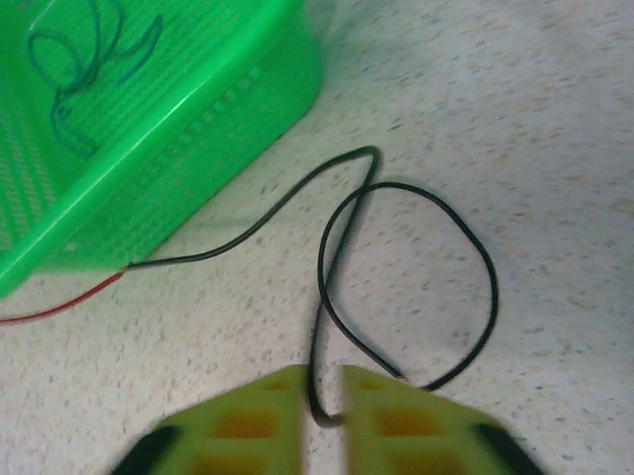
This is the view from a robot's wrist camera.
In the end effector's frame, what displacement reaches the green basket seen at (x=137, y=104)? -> left by 14.2 centimetres; up by 3.6 centimetres; forward by 24.3 centimetres
